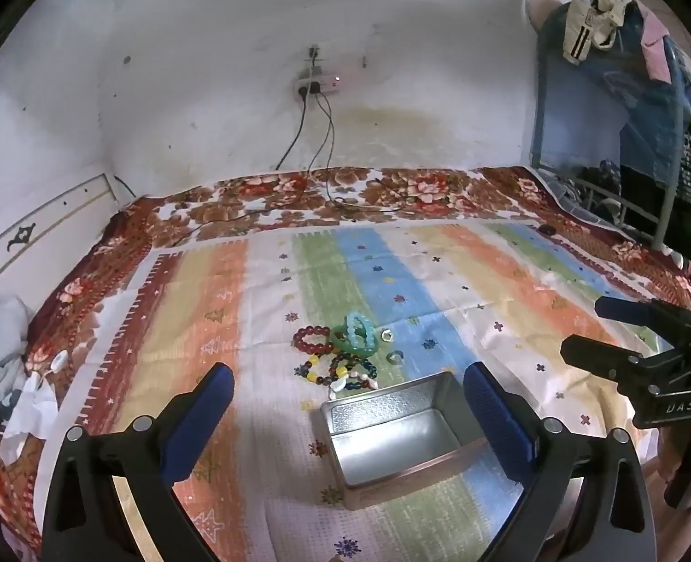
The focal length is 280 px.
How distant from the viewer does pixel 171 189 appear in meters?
1.029

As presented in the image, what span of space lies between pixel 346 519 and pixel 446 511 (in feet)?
0.320

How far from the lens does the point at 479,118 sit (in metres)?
1.114

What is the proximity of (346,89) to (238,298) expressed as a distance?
96.5cm

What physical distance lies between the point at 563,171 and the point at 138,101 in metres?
2.263

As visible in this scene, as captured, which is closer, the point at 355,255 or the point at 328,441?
the point at 328,441

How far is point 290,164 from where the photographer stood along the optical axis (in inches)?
43.45

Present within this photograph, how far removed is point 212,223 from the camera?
0.830m

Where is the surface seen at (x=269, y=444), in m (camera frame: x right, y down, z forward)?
(-0.083, 0.178, 0.265)

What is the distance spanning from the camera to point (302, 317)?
0.465 metres

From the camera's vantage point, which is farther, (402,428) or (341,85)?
(341,85)

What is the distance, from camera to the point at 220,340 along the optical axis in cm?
40.9

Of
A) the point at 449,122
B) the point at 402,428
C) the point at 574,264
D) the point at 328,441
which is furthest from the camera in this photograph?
the point at 449,122

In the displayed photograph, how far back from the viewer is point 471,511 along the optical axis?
7.41 inches

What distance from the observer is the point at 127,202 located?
3.116ft

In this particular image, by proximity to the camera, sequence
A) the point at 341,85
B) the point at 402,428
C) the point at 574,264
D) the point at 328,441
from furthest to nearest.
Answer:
the point at 341,85 > the point at 574,264 > the point at 402,428 > the point at 328,441

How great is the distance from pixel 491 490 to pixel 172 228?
1018 mm

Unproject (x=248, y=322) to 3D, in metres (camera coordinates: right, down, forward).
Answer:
(-0.162, 0.068, 0.449)

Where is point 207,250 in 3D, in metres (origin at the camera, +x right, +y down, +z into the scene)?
(-0.363, -0.082, 0.683)

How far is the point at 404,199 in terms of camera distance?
39.58 inches

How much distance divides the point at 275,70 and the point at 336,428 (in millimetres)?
1202

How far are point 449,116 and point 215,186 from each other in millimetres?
1085

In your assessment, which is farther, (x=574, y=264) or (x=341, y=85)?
(x=341, y=85)
